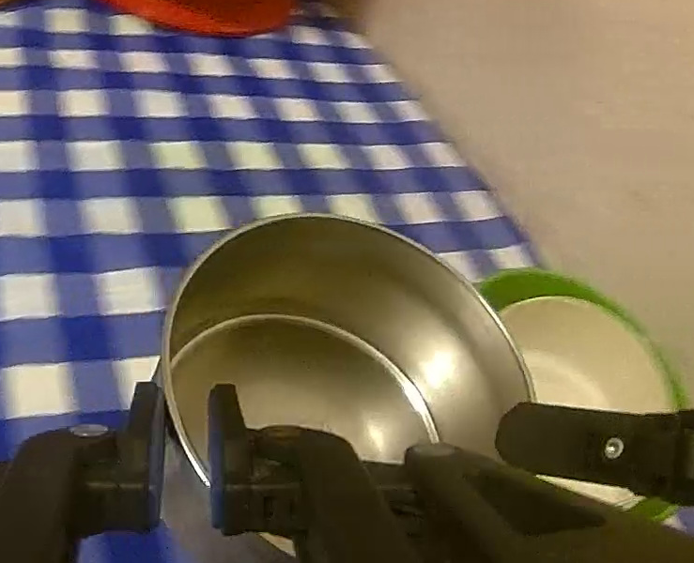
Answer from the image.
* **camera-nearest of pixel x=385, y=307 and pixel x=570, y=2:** pixel x=385, y=307
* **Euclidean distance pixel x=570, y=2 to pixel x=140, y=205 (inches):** 13
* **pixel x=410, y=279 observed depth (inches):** 9
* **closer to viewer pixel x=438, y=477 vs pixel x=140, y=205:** pixel x=438, y=477
